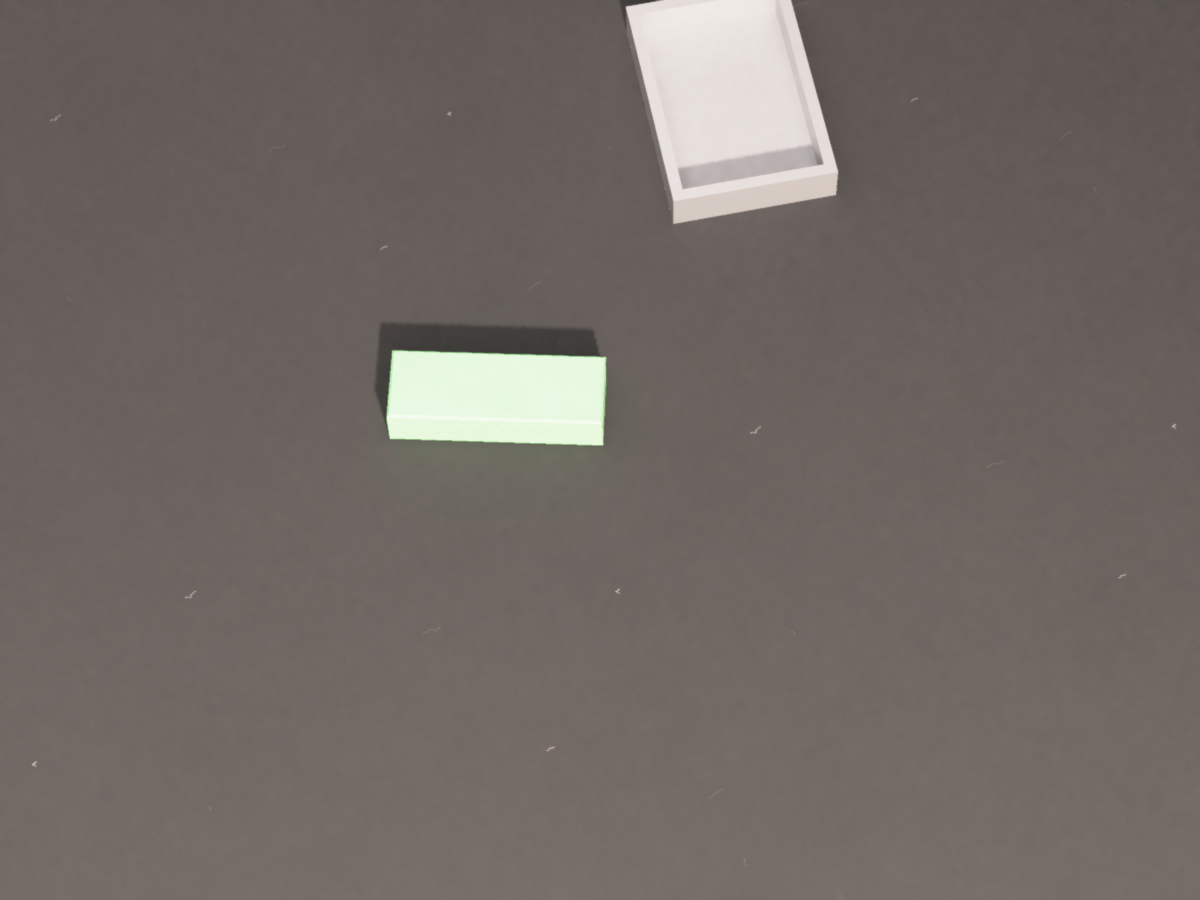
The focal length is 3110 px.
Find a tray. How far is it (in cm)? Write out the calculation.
Position in the image: (730, 105)
Endpoints: (648, 120), (812, 80)
Apparent span = sqrt((812 - 648)^2 + (120 - 80)^2) = 169 px
Real span: about 6.7 cm
Distance = focal length * real span / apparent span = 3110 * 6.7 / 169 = 123.3 cm
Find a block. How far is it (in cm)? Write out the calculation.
Position in the image: (497, 397)
Endpoints: (389, 394), (604, 401)
Apparent span = sqrt((604 - 389)^2 + (401 - 394)^2) = 215 px
Real span: about 8.0 cm
Distance = focal length * real span / apparent span = 3110 * 8.0 / 215 = 115.7 cm
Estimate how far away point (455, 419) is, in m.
1.159
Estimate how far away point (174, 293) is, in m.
1.207
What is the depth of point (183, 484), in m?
1.169
